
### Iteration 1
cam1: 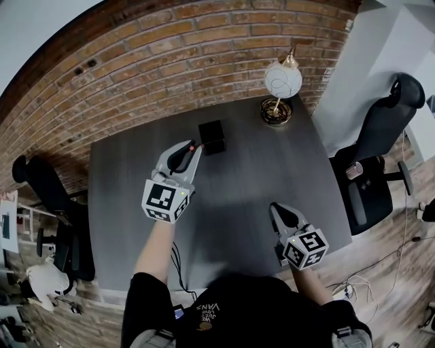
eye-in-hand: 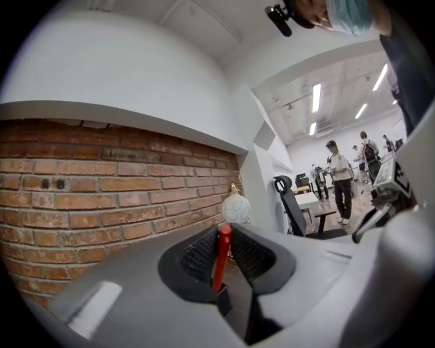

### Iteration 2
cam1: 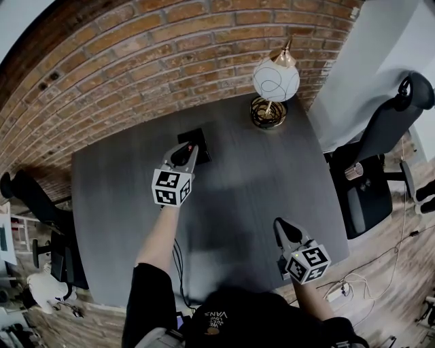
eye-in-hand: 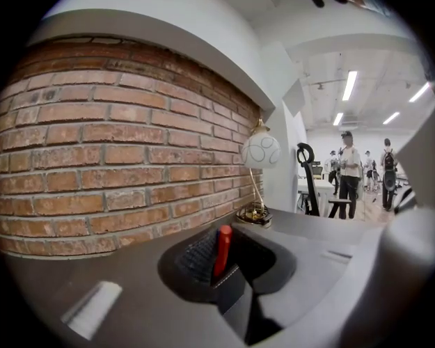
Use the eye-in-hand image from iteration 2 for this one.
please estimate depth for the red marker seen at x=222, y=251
Around 10.0 cm
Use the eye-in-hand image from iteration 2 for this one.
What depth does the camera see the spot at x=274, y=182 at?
Around 68.9 cm
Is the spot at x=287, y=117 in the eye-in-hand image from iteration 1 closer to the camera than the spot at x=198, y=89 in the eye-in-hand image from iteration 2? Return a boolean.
False
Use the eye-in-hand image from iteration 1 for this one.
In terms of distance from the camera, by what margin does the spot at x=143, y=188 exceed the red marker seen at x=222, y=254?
Around 26.4 cm
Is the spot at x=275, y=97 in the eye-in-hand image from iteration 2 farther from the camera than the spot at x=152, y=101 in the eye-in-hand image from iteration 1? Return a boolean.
True
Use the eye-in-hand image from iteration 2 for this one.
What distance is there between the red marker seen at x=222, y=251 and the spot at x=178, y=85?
Around 47.8 cm
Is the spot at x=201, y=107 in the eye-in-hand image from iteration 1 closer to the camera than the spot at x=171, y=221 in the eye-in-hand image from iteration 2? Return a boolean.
False
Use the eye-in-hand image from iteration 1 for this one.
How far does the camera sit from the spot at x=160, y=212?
Around 38.5 cm
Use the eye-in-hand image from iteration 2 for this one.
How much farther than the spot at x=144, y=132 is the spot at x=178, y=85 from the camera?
Around 4.9 cm
